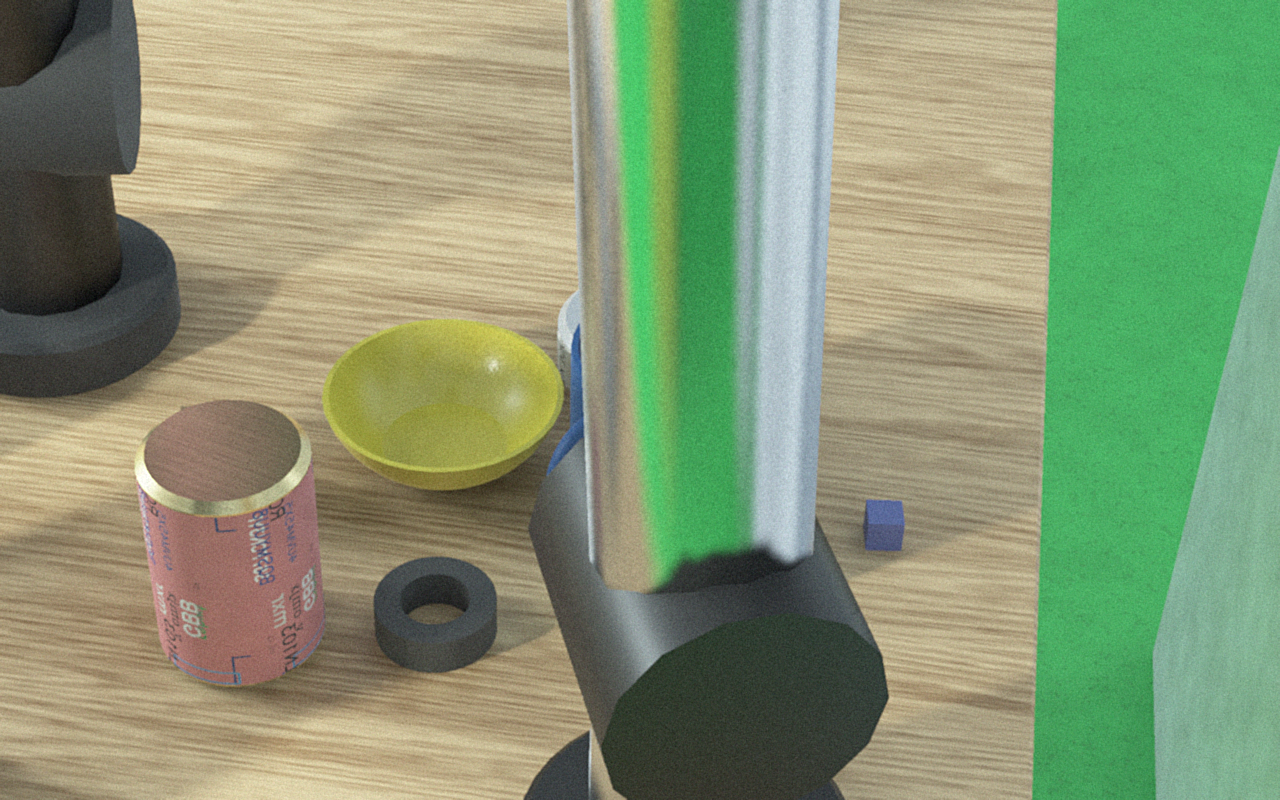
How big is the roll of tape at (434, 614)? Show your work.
Physical span ≈ 5.4 cm
Opposite edges: (374, 614), (496, 614)
Span in the image = 496 − 374 = 122 px
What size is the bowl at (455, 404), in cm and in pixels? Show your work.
Physical span ≈ 11.6 cm
Opposite edges: (323, 404), (561, 404)
Span in the image = 561 − 323 = 238 px
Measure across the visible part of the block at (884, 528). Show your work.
Physical span ≈ 2.4 cm
Opposite edges: (884, 500), (884, 550)
Span in the image = 550 − 500 = 50 px
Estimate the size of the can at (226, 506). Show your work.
Physical span ≈ 12.6 cm
Opposite edges: (217, 400), (243, 685)
Span in the image = √((243 − 217)² + (685 − 400)²) = 286 px
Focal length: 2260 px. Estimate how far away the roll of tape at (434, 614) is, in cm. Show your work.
Distance = focal length × physical span / span in the image = 2260 × 5.4 / 122 = 100.0 cm
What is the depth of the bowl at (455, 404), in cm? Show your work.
Distance = focal length × physical span / span in the image = 2260 × 11.6 / 238 = 110.2 cm
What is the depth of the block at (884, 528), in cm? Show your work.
Distance = focal length × physical span / span in the image = 2260 × 2.4 / 50 = 108.5 cm
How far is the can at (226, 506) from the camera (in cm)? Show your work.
Distance = focal length × physical span / span in the image = 2260 × 12.6 / 286 = 99.6 cm
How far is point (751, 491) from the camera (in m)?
0.732
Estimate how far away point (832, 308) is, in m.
1.224
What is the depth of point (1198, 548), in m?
1.928
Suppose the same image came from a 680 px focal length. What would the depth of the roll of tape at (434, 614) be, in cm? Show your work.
Distance = focal length × physical span / span in the image = 680 × 5.4 / 122 = 30.1 cm
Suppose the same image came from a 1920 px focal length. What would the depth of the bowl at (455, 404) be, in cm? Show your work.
Distance = focal length × physical span / span in the image = 1920 × 11.6 / 238 = 93.6 cm
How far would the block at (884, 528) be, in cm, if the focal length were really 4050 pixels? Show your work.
Distance = focal length × physical span / span in the image = 4050 × 2.4 / 50 = 194.4 cm
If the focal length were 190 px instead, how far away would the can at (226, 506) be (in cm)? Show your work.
Distance = focal length × physical span / span in the image = 190 × 12.6 / 286 = 8.4 cm
